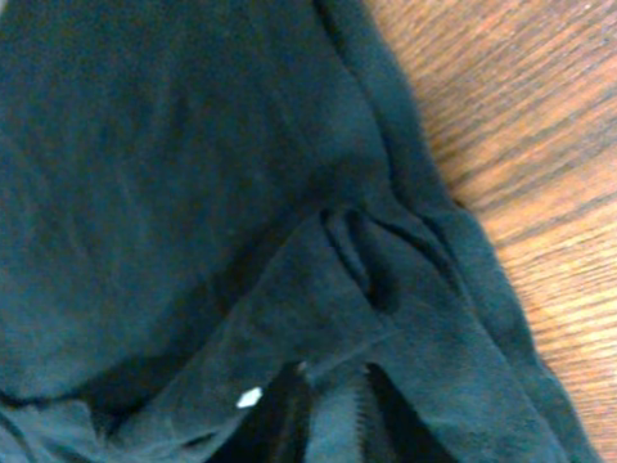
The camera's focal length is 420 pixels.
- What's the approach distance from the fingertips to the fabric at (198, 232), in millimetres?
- 67 millimetres
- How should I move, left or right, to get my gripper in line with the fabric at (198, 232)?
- left
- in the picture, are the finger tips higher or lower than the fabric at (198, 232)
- lower
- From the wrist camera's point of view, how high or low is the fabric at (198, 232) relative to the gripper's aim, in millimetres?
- 7 millimetres up
